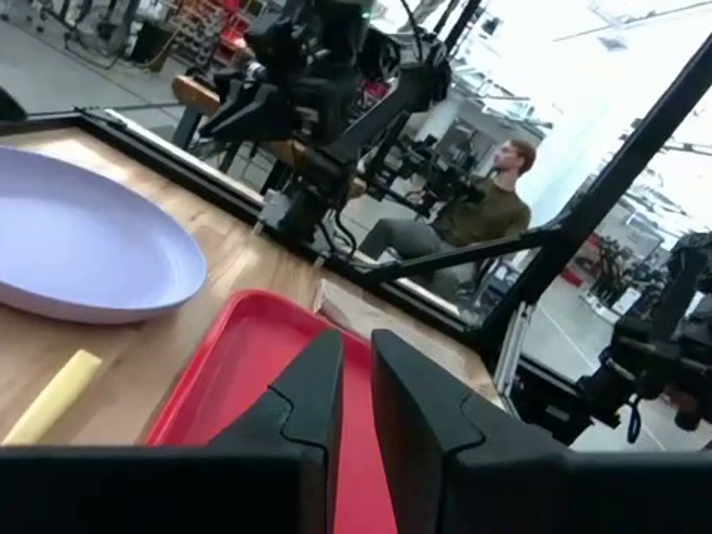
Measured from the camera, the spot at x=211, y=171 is 84.5 cm away.
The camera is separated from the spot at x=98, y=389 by 31.2 cm.
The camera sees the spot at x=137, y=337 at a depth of 37.9 cm.
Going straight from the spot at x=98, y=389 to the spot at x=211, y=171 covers 59.6 cm.
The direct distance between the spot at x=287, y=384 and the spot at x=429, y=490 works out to 2.6 cm.
